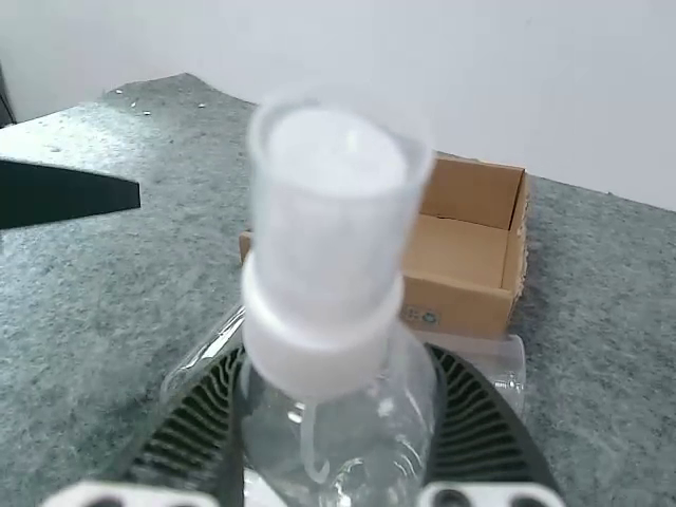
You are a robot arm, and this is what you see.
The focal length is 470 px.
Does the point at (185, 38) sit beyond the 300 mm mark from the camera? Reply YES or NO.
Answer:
YES.
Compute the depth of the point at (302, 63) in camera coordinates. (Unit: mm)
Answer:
Maybe 604 mm.
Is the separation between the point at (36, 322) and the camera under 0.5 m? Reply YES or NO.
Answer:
YES.
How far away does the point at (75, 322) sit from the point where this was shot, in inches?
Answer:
Depth: 12.1 in.
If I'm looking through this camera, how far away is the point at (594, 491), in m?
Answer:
Estimated at 0.205 m.
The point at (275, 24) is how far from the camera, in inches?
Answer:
Looks like 23.5 in.
